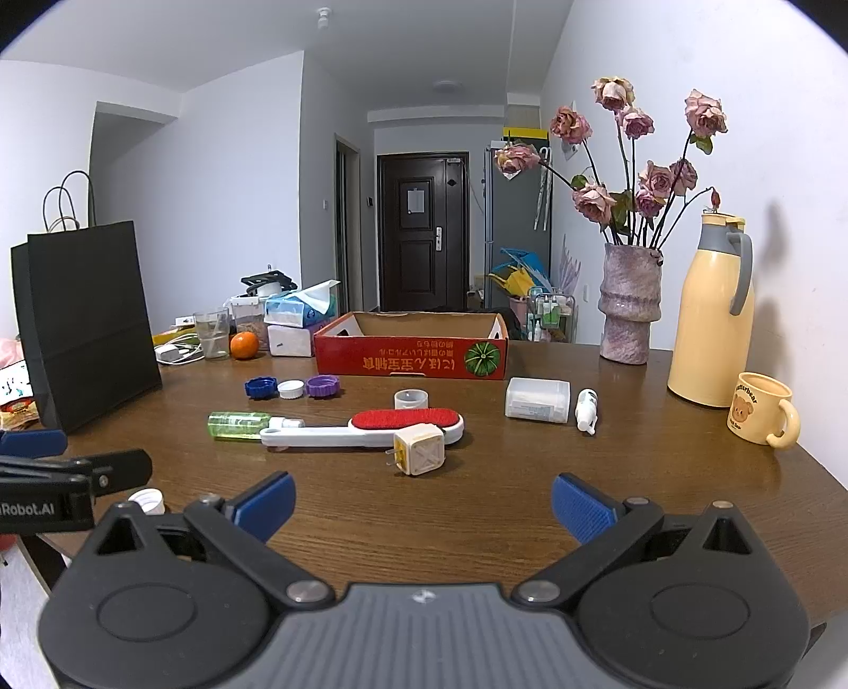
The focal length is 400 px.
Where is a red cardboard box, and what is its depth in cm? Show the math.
Pixel: (434, 345)
Edges: (314, 343), (506, 346)
Size in pixels = sqrt((506 - 314)^2 + (346 - 343)^2) = 192 px
Real size ≈ 32.3 cm
Distance from the camera = focal length * real size / size in pixels = 400 * 32.3 / 192 = 67.3 cm
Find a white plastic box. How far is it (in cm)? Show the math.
Pixel: (531, 398)
Edges: (506, 396), (569, 403)
Size in pixels = sqrt((569 - 506)^2 + (403 - 396)^2) = 63 px
Real size ≈ 8.2 cm
Distance from the camera = focal length * real size / size in pixels = 400 * 8.2 / 63 = 52.1 cm
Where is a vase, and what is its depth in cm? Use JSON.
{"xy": [628, 302], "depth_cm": 68.5}
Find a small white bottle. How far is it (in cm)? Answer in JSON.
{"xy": [587, 400], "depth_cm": 49.3}
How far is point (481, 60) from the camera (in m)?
2.678
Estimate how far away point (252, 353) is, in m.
0.786
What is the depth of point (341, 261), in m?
3.957
